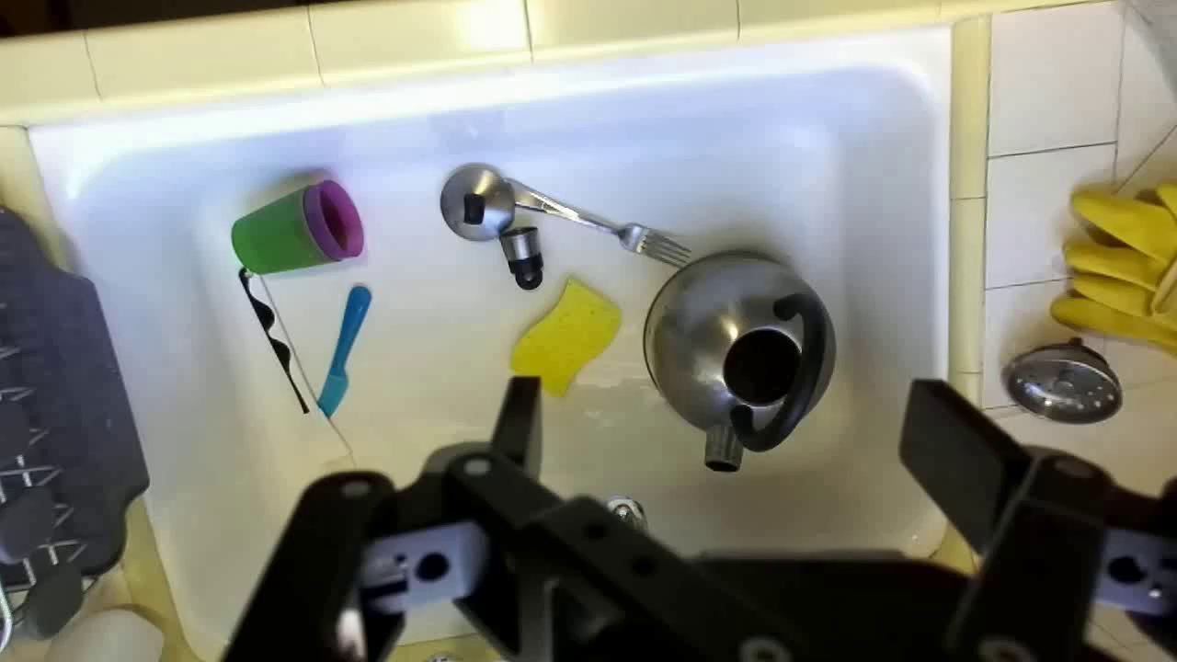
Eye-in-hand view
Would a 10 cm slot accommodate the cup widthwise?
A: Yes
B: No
A
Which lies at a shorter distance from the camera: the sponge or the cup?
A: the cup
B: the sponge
A
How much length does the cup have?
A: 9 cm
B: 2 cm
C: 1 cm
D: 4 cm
A
